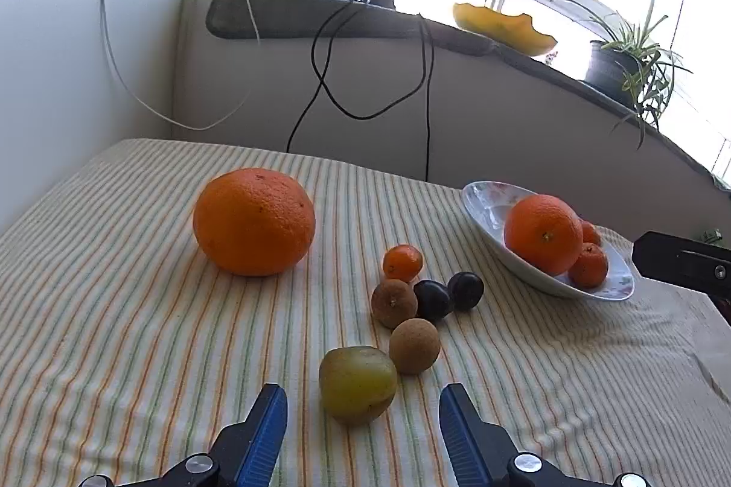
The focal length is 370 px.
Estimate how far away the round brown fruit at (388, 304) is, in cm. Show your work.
Real span ≈ 2.6 cm
Endpoints: (371, 314), (413, 290)
Span in the image = √((413 - 371)² + (314 - 290)²) = 48 px
Distance = focal length · real span / span in the image = 370 · 2.6 / 48 = 20.0 cm
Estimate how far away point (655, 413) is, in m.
0.190
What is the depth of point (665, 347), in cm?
26.0
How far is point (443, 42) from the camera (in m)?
0.440
